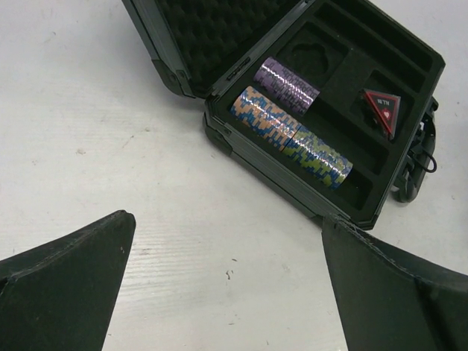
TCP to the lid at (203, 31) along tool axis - 23.0 cm
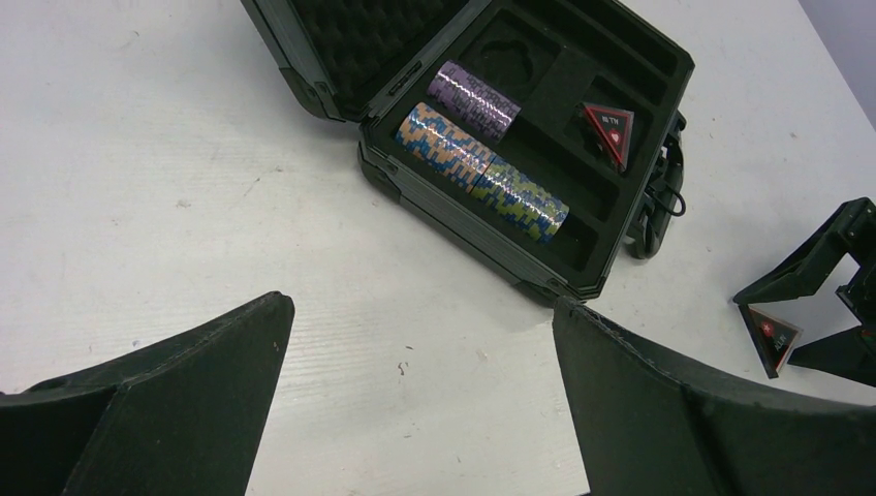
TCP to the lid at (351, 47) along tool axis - 21.8 cm
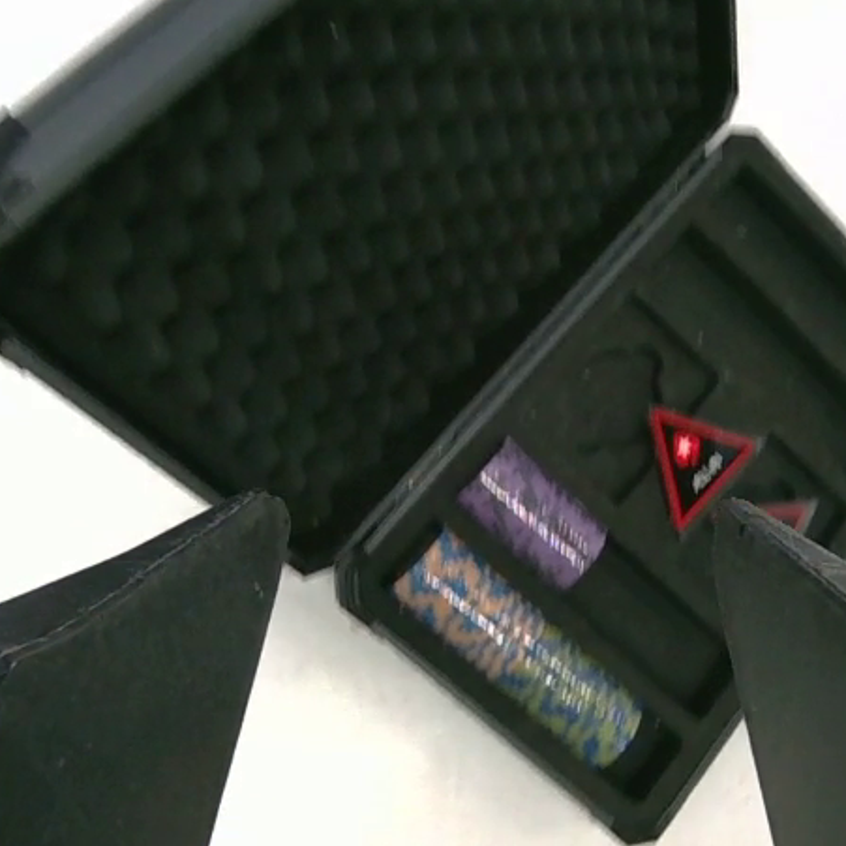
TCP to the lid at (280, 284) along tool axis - 14.3 cm
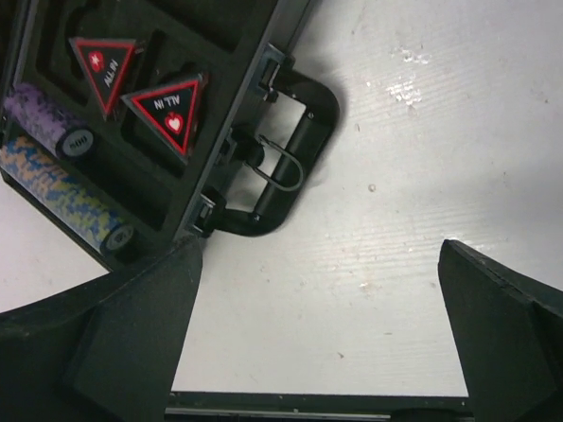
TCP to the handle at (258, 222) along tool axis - 11.3 cm
